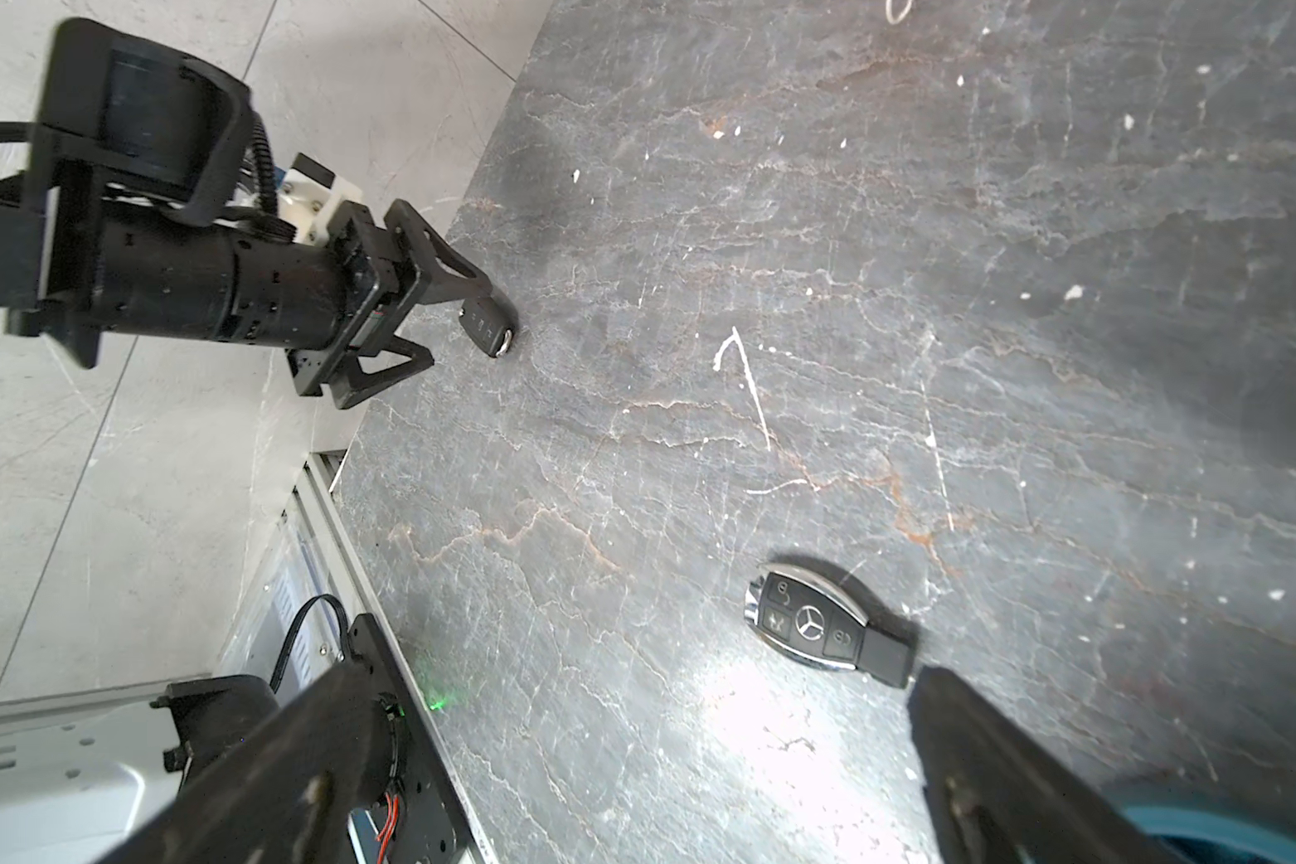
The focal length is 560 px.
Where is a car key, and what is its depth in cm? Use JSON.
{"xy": [801, 614], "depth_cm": 24.8}
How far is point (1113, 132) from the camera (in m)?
0.229
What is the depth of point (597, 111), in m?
0.443
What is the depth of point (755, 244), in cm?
32.4
